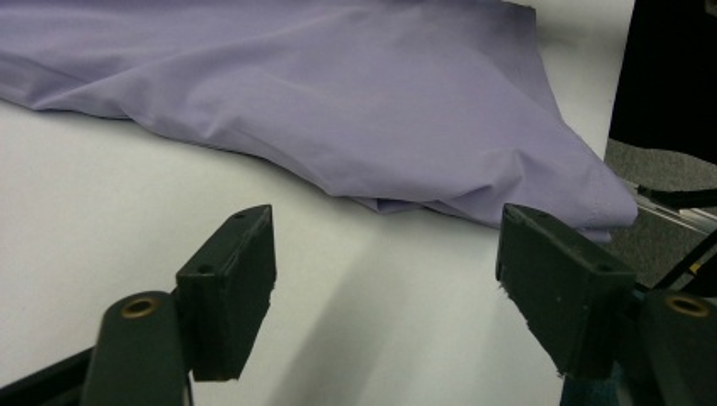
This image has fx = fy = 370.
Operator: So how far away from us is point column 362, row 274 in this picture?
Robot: 15.7 cm
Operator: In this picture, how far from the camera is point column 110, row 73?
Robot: 21.1 cm
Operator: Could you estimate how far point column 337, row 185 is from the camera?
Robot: 16.9 cm
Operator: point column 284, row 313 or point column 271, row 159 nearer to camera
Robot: point column 284, row 313
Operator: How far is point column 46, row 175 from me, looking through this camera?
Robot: 16.8 cm
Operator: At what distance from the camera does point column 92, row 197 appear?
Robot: 16.4 cm
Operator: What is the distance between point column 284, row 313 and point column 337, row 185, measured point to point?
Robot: 6.1 cm
